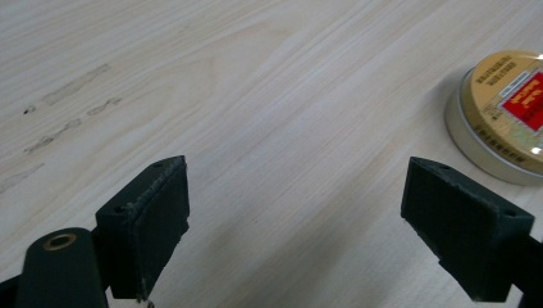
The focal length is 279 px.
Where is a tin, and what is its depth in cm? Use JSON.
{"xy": [497, 118], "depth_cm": 13.0}
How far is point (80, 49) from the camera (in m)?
0.17
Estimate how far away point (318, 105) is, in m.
0.16
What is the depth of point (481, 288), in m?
0.07
